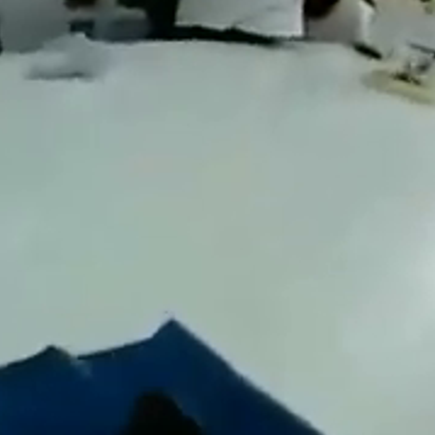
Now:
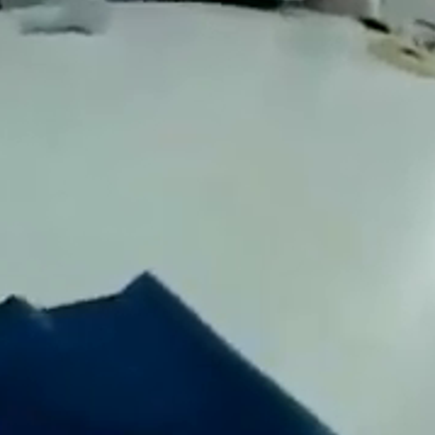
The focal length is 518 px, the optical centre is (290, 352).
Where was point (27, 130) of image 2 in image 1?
[43, 182]
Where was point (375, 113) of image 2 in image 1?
[370, 144]
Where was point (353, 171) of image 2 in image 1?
[352, 206]
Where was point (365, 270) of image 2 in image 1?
[367, 303]
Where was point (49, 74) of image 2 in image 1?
[57, 124]
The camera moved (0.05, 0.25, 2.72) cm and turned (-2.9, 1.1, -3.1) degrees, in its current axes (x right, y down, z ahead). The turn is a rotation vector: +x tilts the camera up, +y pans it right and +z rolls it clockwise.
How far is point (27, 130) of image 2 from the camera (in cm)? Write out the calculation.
In image 1: (43, 182)
Lens distortion: too large to triangulate
Depth ≈ 32.9 cm
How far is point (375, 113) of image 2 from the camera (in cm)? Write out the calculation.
In image 1: (370, 144)
Lens distortion: too large to triangulate
Depth ≈ 59.4 cm
